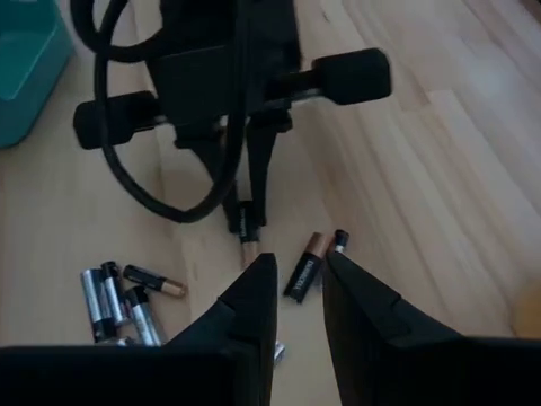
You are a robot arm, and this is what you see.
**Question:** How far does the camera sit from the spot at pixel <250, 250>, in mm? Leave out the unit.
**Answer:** 248

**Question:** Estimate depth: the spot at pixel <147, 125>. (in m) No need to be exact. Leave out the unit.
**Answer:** 0.23

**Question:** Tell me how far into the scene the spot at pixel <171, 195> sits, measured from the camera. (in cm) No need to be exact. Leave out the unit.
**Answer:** 28

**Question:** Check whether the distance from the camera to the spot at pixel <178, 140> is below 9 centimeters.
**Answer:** No

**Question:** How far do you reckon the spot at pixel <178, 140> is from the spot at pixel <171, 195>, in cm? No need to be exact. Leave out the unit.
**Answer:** 7

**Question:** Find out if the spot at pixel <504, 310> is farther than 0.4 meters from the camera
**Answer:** No

